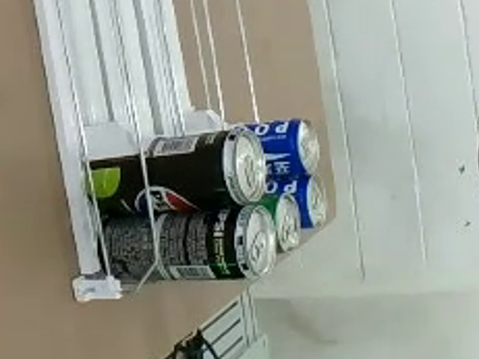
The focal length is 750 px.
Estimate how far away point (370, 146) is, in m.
2.070
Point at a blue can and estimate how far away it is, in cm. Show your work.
Pixel: (291, 146)
Edges: (281, 122), (287, 178)
Apparent size = √((287 − 281)² + (178 − 122)²) = 56 px
True size ≈ 5.1 cm
Depth = focal length × true size / apparent size = 750 × 5.1 / 56 = 68.3 cm
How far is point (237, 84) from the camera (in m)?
0.893
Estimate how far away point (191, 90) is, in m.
0.786
